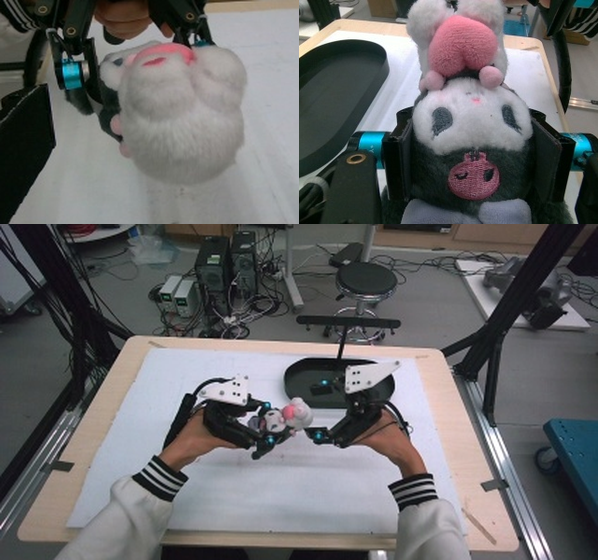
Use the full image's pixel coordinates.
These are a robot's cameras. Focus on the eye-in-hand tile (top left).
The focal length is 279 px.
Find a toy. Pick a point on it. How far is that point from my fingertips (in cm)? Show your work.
Where the fingertips would meet: at (175, 99), depth ≈ 11.2 cm
Toy: at (179, 115), depth ≈ 9.1 cm
Forward = object depth - fingertip depth = 9.1 - 11.2 = -2.1 cm
Right of the fingertips ≈ 0.0 cm
Down from the fingertips ≈ 0.4 cm
Distance = √(forward² + right² + down²) = √((-2.1)² + 0.0² + 0.4²) = 2.1 cm
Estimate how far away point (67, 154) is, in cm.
31.4
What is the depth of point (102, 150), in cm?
31.6
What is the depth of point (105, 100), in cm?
13.9
